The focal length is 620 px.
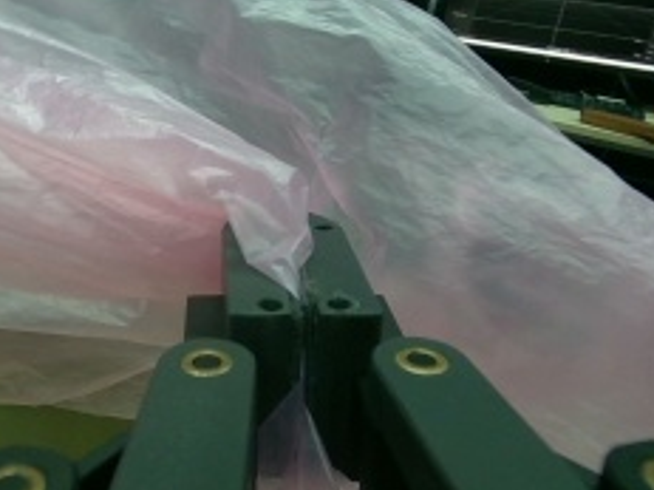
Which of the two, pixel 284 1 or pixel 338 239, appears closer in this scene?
pixel 338 239

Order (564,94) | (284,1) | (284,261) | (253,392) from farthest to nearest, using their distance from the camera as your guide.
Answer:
(564,94) > (284,1) > (284,261) > (253,392)

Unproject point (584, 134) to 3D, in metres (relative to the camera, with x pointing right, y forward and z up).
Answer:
(0.549, 1.425, 0.242)

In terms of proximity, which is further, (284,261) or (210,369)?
(284,261)

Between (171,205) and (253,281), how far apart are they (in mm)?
23

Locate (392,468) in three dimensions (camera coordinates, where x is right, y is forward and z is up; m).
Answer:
(0.007, 0.073, -0.025)

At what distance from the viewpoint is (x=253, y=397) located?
6.6 centimetres

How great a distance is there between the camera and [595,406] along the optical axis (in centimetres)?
15.7

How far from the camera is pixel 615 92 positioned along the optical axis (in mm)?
1751

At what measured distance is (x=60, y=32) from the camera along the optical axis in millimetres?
137

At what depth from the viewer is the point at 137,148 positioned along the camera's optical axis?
104 mm

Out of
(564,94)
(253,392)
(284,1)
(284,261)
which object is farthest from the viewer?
(564,94)

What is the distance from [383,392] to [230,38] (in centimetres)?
10.0

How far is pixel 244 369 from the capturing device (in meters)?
0.07

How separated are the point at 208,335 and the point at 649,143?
149.3 centimetres

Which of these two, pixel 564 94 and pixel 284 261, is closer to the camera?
pixel 284 261

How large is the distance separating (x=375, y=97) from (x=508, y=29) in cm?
179.6

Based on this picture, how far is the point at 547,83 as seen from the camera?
1.78 metres

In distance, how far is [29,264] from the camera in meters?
0.10

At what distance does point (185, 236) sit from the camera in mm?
100

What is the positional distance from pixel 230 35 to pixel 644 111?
5.647ft

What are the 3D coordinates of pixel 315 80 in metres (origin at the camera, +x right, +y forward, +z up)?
(-0.003, 0.144, 0.038)

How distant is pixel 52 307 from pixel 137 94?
4.5 centimetres
